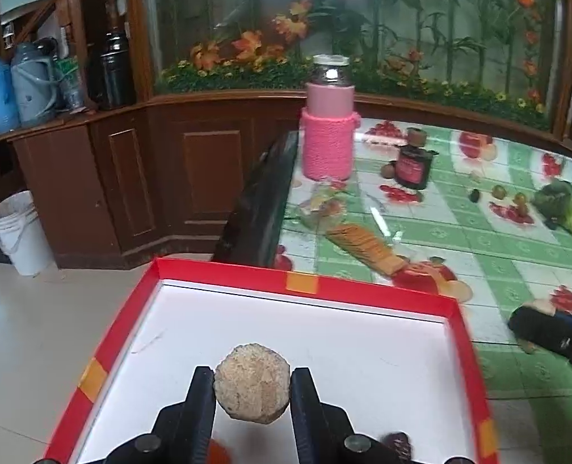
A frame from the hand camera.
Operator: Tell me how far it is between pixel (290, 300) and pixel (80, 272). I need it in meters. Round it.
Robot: 1.53 meters
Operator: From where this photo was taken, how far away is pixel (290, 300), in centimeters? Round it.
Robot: 28 centimeters
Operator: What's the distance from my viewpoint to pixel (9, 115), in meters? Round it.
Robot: 1.08 meters
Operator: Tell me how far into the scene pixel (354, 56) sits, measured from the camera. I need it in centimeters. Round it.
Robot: 123 centimeters
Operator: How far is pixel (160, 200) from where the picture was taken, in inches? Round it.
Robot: 58 inches
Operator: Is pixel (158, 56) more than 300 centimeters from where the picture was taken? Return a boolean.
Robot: false
